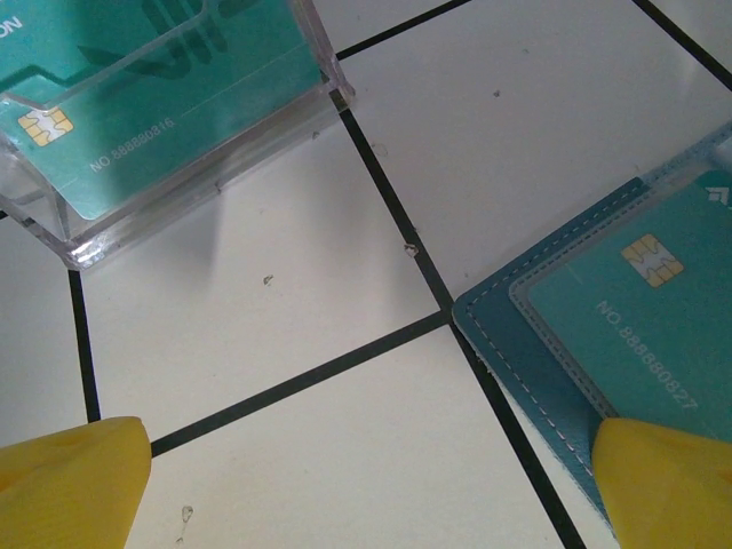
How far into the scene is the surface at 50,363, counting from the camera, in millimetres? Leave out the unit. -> 132
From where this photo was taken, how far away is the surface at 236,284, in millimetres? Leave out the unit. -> 130
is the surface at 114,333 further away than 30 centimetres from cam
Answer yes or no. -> No
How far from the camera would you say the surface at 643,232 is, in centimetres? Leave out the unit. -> 10.5
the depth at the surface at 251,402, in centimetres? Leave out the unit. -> 11.6
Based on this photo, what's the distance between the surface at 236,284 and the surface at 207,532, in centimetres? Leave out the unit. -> 6.3
